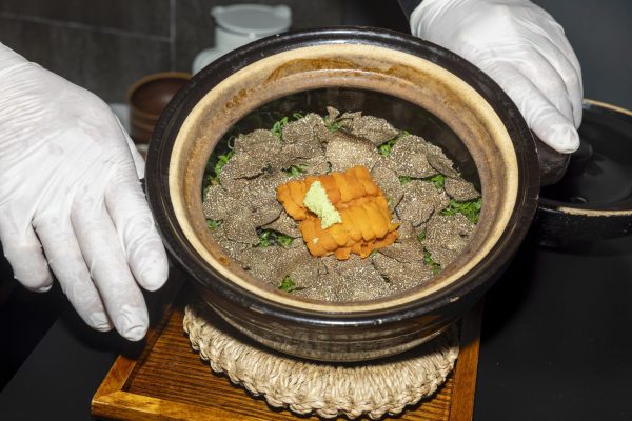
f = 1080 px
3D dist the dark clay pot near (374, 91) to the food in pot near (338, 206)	9 cm.
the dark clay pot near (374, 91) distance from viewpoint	75 cm.
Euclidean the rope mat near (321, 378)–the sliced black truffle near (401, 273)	9 cm.
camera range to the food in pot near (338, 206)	72 cm.
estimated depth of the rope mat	71 cm.
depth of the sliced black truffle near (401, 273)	71 cm.
